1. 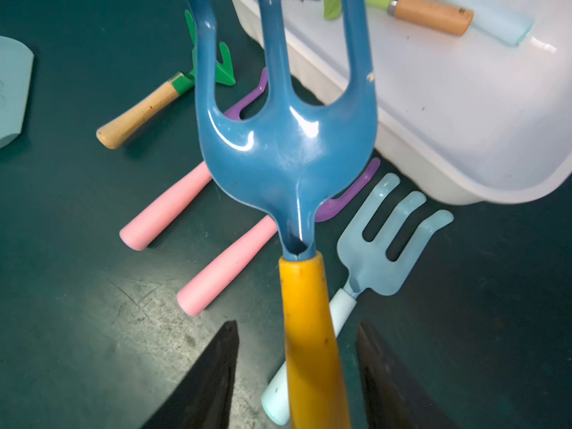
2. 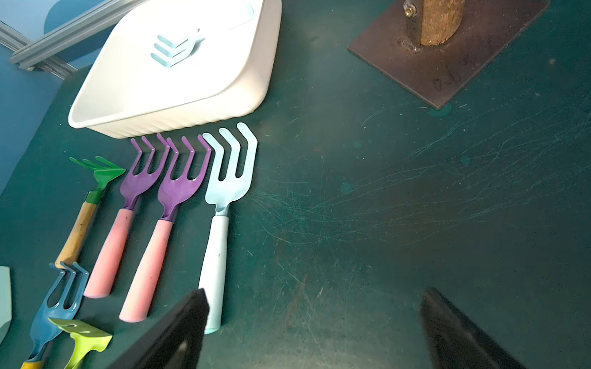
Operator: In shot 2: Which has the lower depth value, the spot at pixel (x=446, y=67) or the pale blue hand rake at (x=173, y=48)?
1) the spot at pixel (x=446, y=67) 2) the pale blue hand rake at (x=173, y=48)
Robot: 1) the spot at pixel (x=446, y=67)
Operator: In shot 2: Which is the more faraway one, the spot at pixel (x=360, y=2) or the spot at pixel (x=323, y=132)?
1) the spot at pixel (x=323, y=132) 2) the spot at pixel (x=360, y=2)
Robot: 2) the spot at pixel (x=360, y=2)
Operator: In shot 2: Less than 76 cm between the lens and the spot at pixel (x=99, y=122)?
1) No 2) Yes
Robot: 2) Yes
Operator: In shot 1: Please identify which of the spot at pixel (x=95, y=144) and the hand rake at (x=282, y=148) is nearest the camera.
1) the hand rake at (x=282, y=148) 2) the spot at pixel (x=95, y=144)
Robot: 1) the hand rake at (x=282, y=148)
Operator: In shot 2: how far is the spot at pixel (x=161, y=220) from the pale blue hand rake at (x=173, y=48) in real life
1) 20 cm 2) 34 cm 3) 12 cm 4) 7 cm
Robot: 2) 34 cm
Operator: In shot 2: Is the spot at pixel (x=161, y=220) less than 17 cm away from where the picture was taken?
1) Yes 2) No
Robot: 2) No
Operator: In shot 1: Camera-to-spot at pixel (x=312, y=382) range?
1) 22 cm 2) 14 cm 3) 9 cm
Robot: 3) 9 cm
